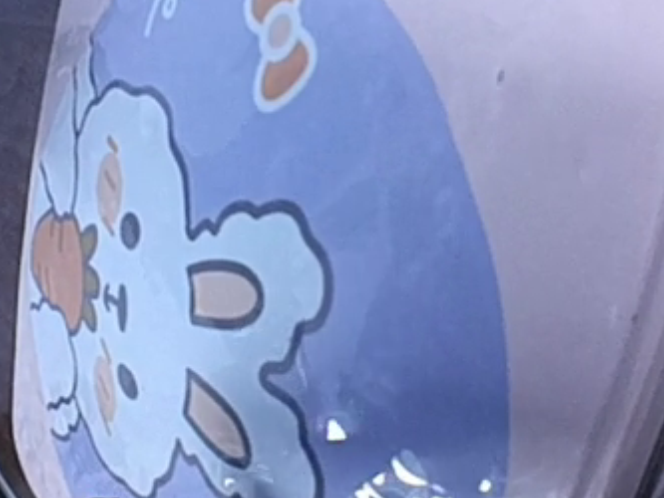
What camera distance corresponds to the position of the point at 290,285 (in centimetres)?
9.6

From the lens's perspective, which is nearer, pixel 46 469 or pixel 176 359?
pixel 176 359

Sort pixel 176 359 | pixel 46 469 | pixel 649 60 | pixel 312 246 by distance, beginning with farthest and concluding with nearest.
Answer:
pixel 46 469, pixel 176 359, pixel 312 246, pixel 649 60

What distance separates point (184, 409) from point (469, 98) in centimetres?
7.5

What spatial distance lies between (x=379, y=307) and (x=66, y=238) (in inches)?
4.08

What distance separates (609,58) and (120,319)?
109mm

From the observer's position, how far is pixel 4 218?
375mm

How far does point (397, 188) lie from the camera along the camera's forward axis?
0.082m

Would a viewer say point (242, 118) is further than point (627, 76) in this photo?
Yes

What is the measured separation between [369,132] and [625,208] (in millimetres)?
35

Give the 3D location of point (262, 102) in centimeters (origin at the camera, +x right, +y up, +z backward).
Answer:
(-1.1, 2.2, -10.1)

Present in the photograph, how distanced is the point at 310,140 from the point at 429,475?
47 millimetres

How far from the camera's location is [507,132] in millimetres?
71

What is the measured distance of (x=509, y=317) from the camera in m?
0.071

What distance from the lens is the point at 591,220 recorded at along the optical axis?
0.214 feet

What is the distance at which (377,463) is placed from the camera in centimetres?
8.3

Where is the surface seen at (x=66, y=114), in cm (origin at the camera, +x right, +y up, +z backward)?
(-6.7, 3.3, -16.0)

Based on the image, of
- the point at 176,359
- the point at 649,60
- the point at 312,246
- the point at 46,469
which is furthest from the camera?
the point at 46,469

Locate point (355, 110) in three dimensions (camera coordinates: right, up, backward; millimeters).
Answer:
(3, 18, -87)

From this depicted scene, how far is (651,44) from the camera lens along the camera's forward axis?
0.197ft

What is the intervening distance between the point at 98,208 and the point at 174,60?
0.135 ft

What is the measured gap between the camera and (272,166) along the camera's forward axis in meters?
0.099

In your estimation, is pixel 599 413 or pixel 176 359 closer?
pixel 599 413
